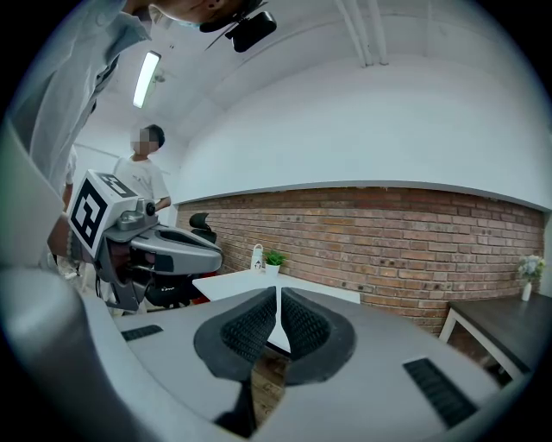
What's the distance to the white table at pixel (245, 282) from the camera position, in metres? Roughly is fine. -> 0.76
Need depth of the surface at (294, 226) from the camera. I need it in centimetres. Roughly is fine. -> 105
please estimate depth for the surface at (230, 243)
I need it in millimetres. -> 1444
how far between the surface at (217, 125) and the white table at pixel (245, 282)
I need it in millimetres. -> 2848
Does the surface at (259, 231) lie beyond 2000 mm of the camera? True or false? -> false
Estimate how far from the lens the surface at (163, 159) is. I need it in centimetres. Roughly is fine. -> 266
